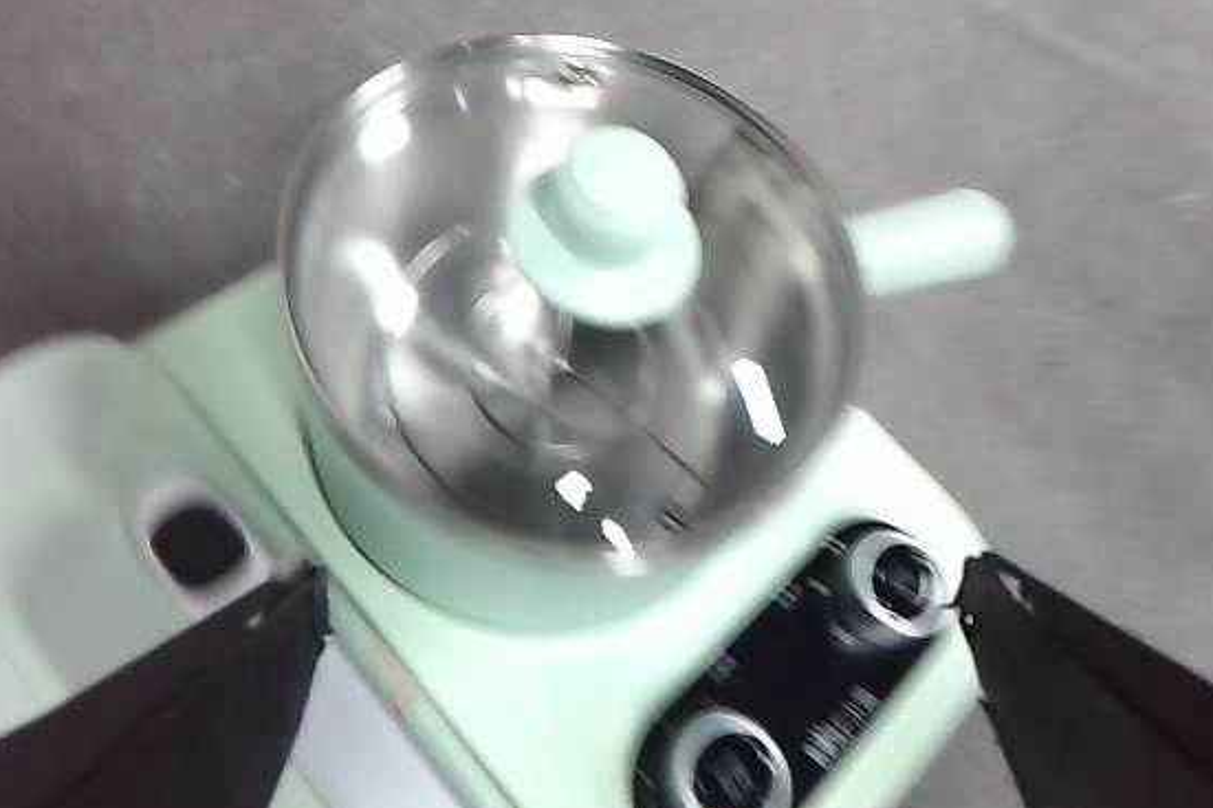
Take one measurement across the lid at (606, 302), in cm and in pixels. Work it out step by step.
Actual size ≈ 15.3 cm
Opposite edges: (285, 224), (852, 362)
Size in pixels = √((852 − 285)² + (362 − 224)²) = 584 px
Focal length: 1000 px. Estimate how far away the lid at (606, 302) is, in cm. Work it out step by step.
Depth = focal length × actual size / size in pixels = 1000 × 15.3 / 584 = 26.2 cm
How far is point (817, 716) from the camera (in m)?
0.314
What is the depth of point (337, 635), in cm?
23.0
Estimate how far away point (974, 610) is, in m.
0.117
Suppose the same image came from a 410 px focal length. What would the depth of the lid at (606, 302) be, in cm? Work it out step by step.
Depth = focal length × actual size / size in pixels = 410 × 15.3 / 584 = 10.7 cm
